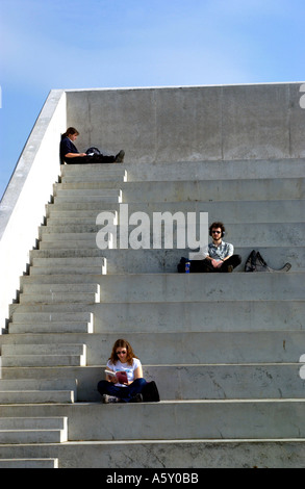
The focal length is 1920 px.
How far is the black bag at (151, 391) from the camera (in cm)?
1604.7
